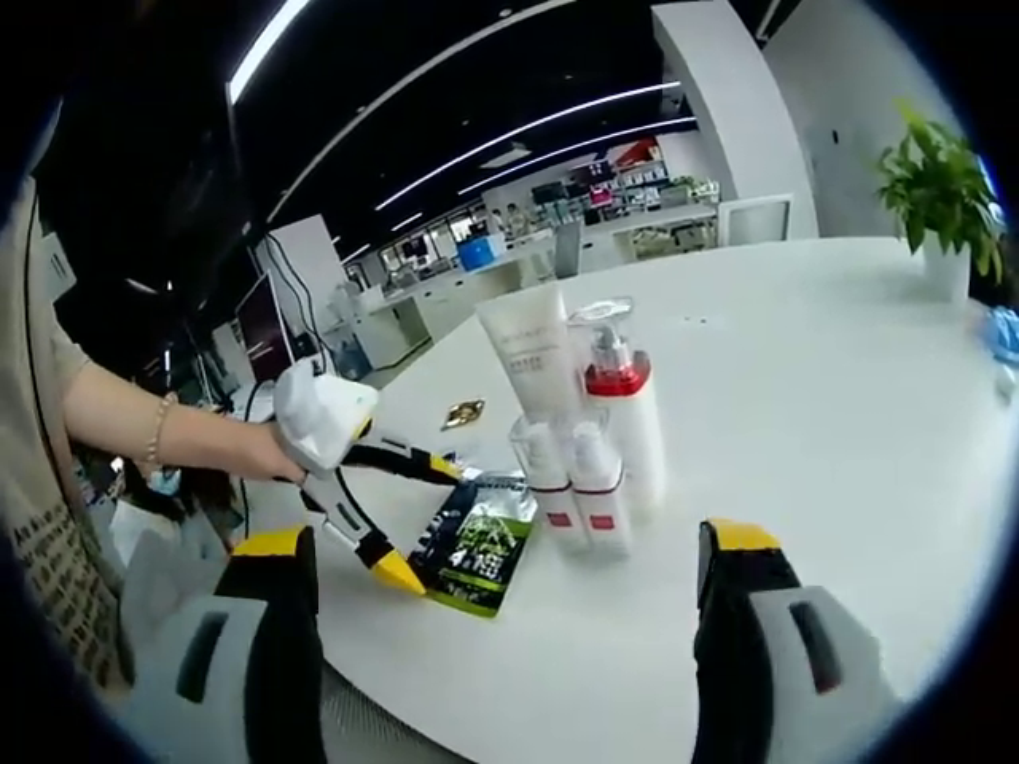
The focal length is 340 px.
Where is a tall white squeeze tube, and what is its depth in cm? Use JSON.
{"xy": [526, 322], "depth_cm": 20.8}
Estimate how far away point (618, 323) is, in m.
0.182
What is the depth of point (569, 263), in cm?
201.9
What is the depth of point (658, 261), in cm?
92.5
